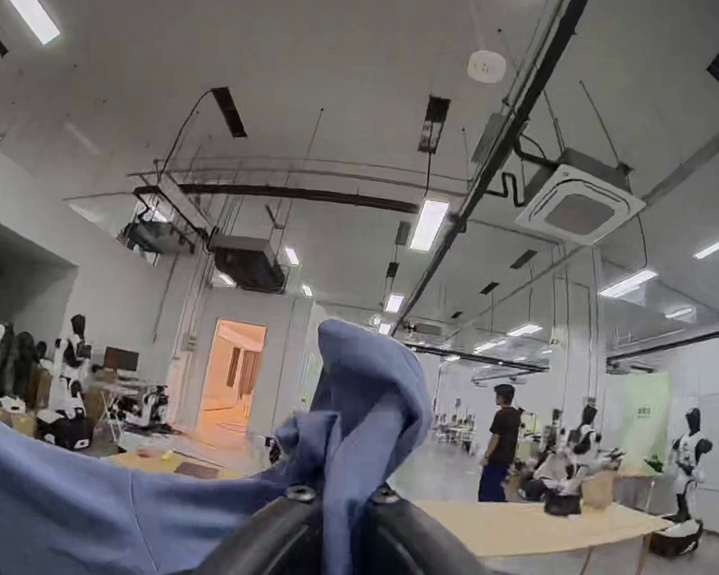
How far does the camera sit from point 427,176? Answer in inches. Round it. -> approximately 135 inches
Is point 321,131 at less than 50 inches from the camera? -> nope
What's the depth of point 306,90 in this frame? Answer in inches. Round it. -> approximately 102 inches
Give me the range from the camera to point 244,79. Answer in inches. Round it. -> approximately 97 inches
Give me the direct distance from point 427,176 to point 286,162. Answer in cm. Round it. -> approximately 161 centimetres
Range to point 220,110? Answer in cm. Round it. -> approximately 281 centimetres
